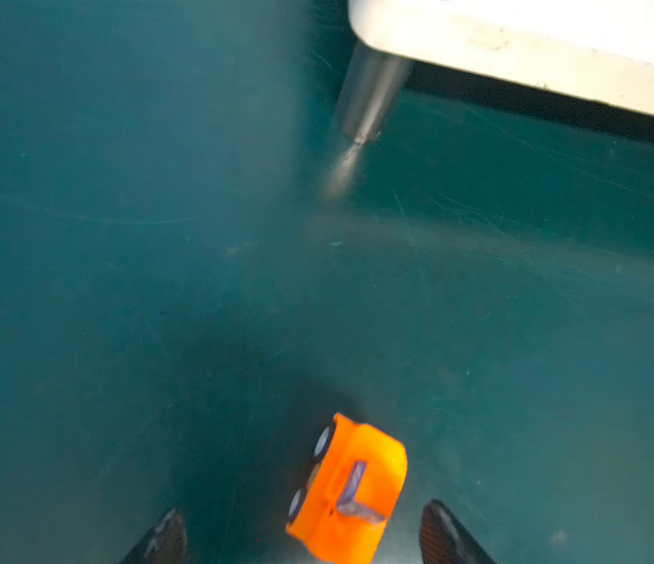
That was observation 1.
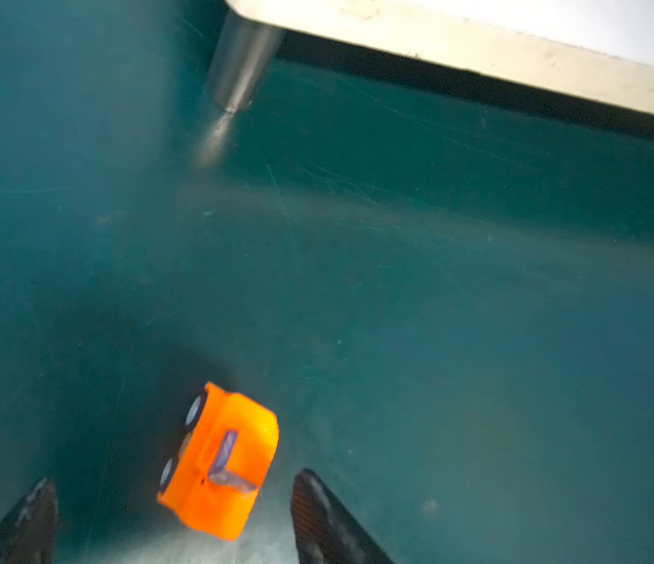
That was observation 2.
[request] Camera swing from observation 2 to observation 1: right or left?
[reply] Left
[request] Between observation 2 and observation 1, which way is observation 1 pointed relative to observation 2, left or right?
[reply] Left
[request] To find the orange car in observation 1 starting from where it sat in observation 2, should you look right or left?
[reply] Right
